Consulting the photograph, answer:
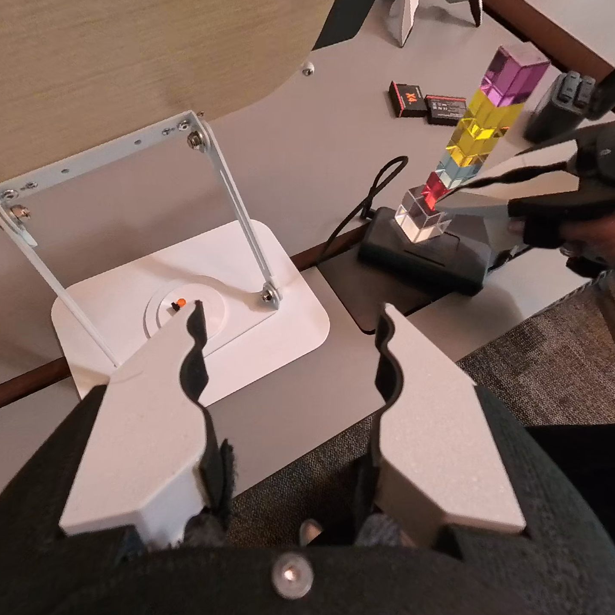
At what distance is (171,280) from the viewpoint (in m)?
0.339

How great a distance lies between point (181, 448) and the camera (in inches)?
2.75

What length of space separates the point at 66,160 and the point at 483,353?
1.189 m

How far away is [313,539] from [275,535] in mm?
97

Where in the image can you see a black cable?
(374, 191)

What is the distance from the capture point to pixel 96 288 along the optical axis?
1.071 ft

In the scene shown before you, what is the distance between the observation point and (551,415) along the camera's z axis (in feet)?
3.455

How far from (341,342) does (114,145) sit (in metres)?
0.234

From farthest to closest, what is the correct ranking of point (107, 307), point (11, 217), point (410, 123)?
point (410, 123) → point (107, 307) → point (11, 217)

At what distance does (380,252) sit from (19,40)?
0.297 metres

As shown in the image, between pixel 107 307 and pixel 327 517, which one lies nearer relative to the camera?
pixel 107 307

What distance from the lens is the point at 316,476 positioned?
0.898m

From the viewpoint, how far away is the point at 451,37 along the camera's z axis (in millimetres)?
606

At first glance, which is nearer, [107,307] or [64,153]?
[64,153]

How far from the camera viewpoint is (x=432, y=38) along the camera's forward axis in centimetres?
60.0

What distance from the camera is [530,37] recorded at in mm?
631

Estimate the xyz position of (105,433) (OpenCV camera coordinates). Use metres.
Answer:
(-0.045, 0.028, 0.073)

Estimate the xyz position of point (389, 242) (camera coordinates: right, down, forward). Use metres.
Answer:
(0.084, -0.064, 0.368)

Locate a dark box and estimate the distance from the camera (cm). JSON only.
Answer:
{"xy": [425, 260], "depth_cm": 36.2}
